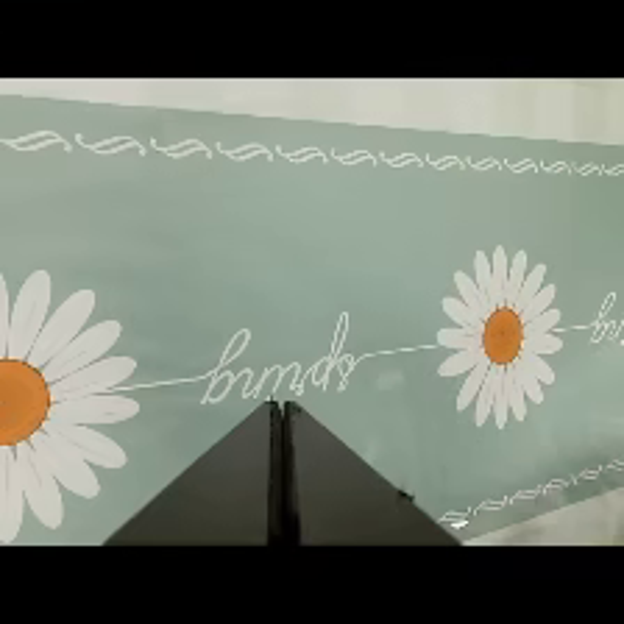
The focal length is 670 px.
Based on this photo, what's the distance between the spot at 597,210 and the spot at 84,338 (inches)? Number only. 15.1
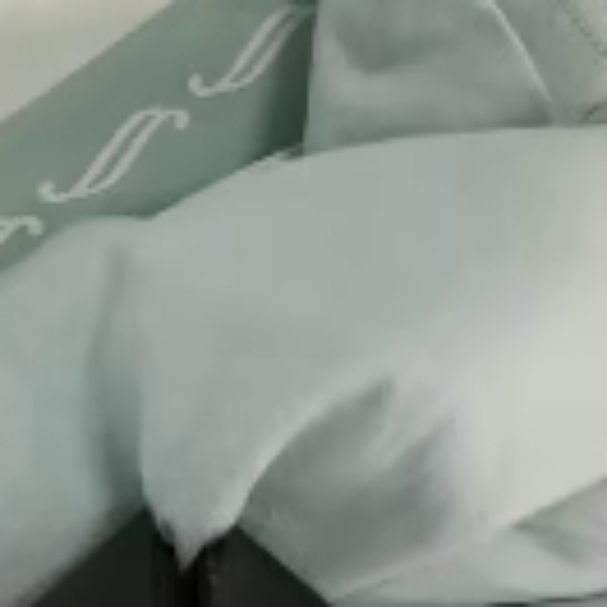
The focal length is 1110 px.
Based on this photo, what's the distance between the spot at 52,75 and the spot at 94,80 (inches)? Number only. 0.3
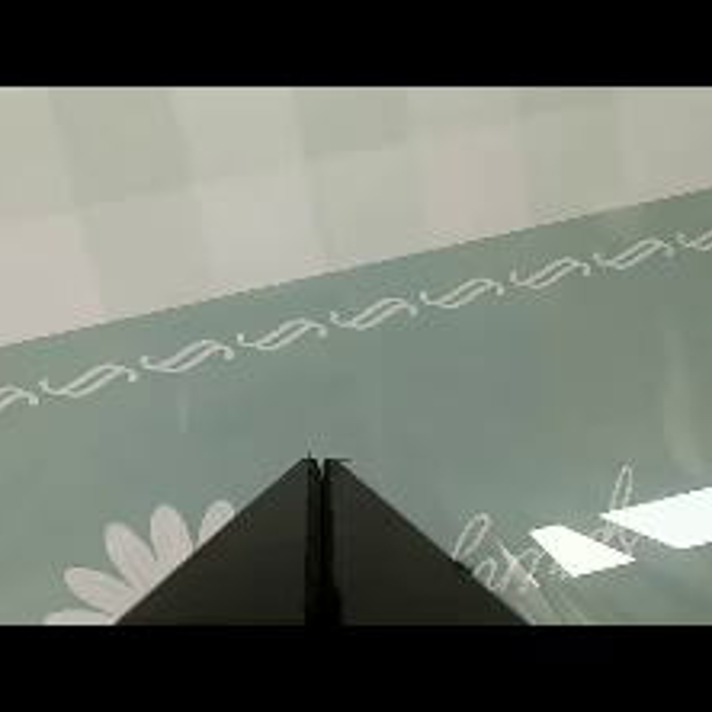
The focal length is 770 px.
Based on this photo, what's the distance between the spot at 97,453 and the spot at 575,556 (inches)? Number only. 7.9
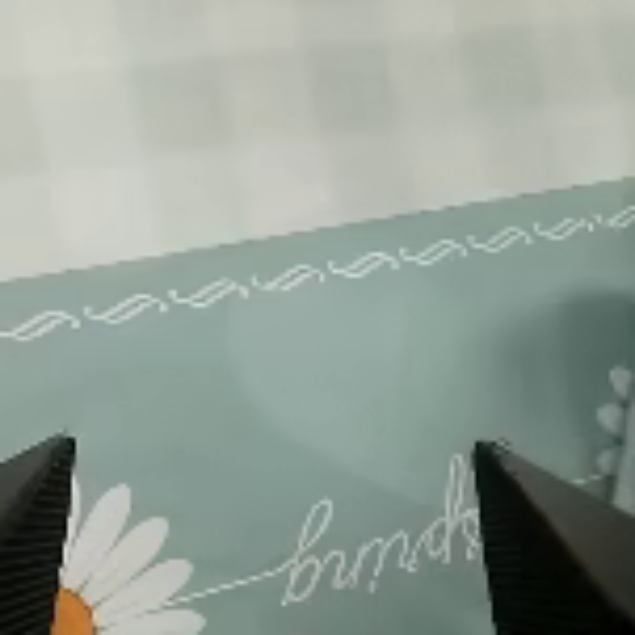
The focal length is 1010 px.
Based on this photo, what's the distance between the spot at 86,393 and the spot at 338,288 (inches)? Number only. 4.5
